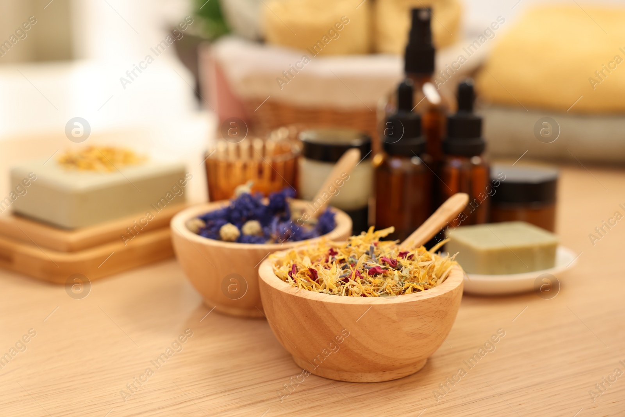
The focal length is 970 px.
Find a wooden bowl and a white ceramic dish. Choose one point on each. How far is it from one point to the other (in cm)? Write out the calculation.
Wooden bowl: pixel (360, 327), depth ~ 48.7 cm
White ceramic dish: pixel (518, 279), depth ~ 59.5 cm
Gap across the image ~ 10.3 cm
Depth gap = 59.5 - 48.7 = 10.8 cm
Distance = sqrt(gap across the image**2 + depth gap**2) = sqrt(10.3**2 + 10.8**2) = 14.9 cm
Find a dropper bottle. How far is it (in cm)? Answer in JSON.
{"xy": [402, 170], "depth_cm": 62.4}
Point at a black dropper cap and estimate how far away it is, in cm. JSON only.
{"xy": [464, 126], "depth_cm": 62.3}
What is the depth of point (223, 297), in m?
0.57
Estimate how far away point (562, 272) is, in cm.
62.6
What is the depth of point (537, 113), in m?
0.91
